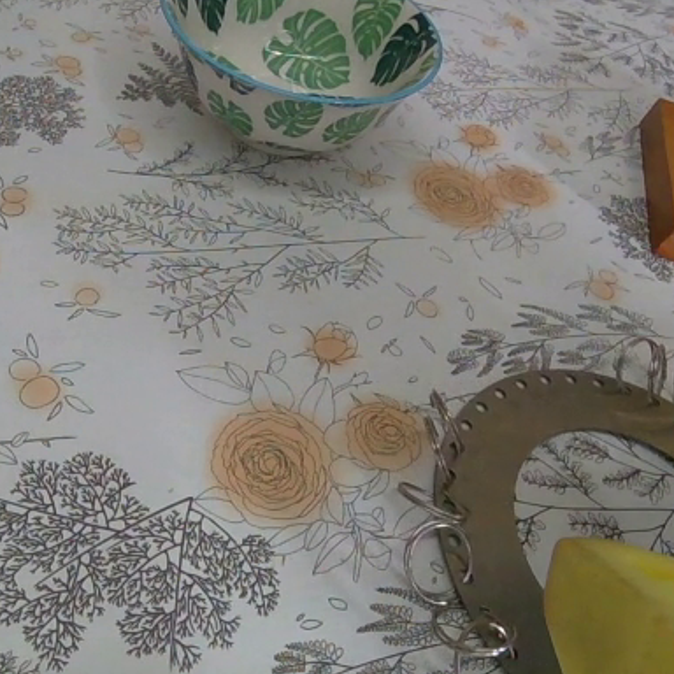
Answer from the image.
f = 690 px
Q: You're trying to reach the flat grey disc at (480, 451). Move left or right? Tell me briefly.
A: Right, I think.
Q: How far past the fingertips, in the pointing direction, is the flat grey disc at (480, 451)? A rough figure will do. Tell me briefly.
A: Approx. 123 mm.
